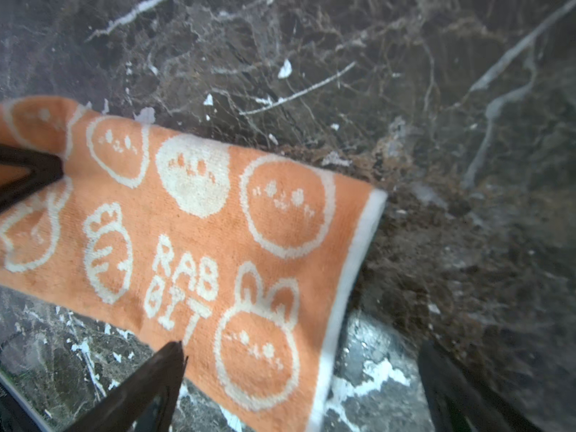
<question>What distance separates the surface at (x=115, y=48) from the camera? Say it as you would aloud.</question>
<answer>eighteen centimetres</answer>
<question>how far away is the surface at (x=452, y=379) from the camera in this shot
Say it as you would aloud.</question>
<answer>seven centimetres</answer>
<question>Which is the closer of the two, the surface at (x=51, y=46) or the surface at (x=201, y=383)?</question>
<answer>the surface at (x=201, y=383)</answer>
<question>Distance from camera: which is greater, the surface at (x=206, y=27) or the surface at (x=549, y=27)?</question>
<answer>the surface at (x=206, y=27)</answer>
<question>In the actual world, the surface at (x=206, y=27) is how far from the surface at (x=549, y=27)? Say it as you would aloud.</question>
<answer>sixteen centimetres</answer>
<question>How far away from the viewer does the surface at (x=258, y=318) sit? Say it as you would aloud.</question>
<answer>thirteen centimetres</answer>
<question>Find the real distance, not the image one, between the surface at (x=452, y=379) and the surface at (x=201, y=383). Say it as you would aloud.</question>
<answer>fourteen centimetres</answer>
